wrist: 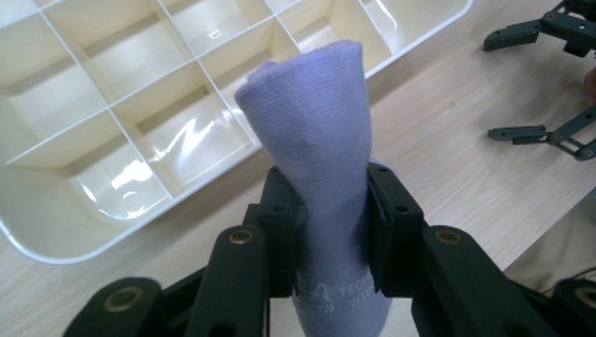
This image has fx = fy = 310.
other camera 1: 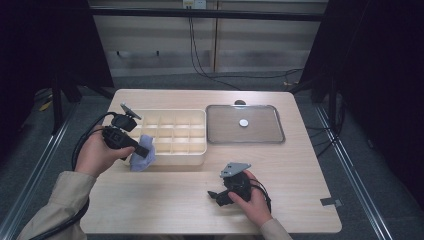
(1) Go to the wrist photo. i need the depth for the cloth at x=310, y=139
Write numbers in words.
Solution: Seventy-seven millimetres
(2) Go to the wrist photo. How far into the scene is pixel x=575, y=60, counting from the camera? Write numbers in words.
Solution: Three hundred twelve millimetres
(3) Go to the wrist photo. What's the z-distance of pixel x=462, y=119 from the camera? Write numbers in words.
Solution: Two hundred eighty millimetres
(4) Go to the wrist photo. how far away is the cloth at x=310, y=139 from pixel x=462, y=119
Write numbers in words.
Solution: Two hundred fifty-three millimetres
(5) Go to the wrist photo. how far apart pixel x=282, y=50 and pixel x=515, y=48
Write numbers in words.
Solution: Two hundred thirty-five millimetres
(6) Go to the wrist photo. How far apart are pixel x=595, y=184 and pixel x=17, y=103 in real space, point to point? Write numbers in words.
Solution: Four hundred ninety-five millimetres
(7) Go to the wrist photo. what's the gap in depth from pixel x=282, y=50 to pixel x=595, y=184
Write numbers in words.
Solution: Eighty-seven millimetres
